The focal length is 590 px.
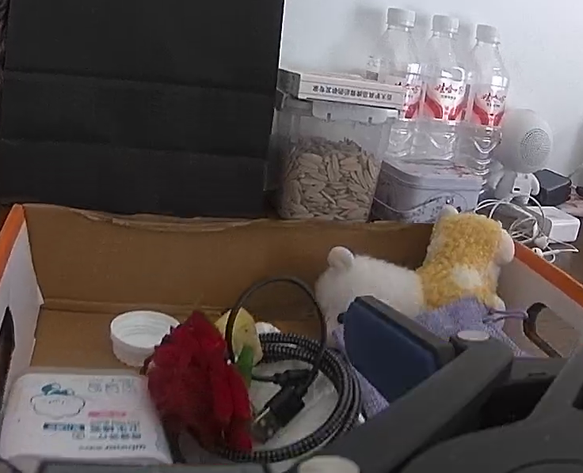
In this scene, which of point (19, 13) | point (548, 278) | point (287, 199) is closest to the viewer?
point (548, 278)

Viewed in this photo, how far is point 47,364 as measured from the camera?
298 millimetres

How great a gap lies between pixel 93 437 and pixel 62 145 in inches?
14.84

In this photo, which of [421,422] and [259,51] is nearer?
[421,422]

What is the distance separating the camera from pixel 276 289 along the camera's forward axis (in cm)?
39.2

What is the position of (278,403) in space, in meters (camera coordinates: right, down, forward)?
(-0.003, 0.071, 0.246)

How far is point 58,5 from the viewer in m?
0.46

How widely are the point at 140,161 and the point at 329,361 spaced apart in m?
0.34

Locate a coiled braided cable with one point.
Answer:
(311, 387)

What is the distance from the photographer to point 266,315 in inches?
15.47

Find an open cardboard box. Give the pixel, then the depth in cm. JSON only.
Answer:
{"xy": [73, 253], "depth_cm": 34.3}

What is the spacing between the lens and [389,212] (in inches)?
24.27

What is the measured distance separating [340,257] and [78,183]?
28.3cm

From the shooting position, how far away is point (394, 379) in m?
0.12

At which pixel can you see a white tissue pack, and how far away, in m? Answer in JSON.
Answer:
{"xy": [81, 419], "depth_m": 0.203}

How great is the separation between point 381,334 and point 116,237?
0.26 metres

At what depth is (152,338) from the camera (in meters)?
0.32

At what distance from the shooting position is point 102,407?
21.4 centimetres

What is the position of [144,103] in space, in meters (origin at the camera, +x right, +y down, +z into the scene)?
(-0.132, -0.121, 0.514)

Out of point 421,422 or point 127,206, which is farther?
point 127,206

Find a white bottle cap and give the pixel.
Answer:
[140,336]
